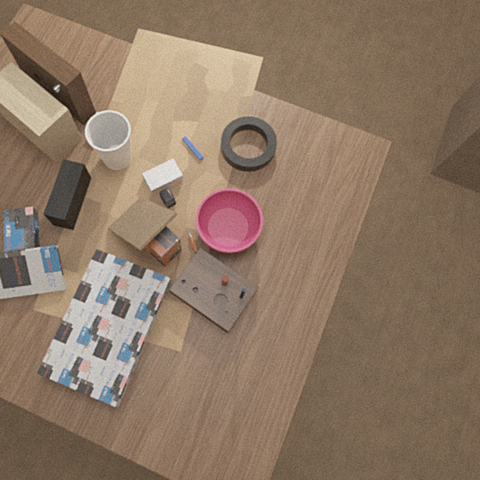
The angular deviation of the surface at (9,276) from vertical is 59 degrees.
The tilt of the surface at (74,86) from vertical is 0 degrees.
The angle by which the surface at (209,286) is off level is 0 degrees.
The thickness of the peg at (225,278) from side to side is 1.2 cm.
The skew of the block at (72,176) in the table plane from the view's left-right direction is 77 degrees.
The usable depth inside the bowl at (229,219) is 4.4 cm.
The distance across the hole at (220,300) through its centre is 2.6 cm.
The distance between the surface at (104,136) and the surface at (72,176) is 10.9 cm.
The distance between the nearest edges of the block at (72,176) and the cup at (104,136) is 3.1 cm.
